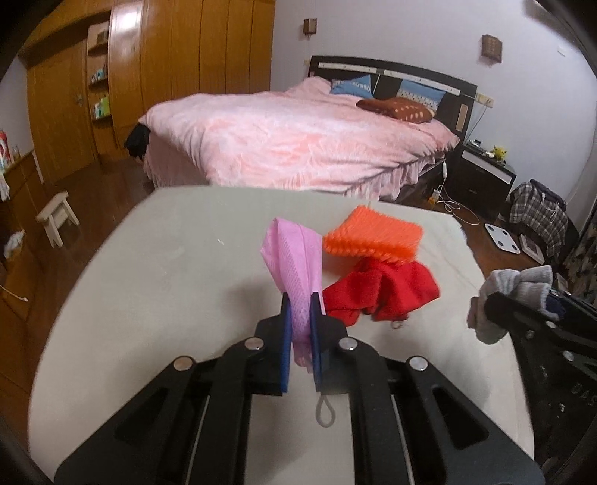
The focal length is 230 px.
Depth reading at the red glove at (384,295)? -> Approximately 19.5 cm
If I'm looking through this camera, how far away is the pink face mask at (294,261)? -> Approximately 12.6 cm
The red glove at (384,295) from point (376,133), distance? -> Approximately 77.2 cm
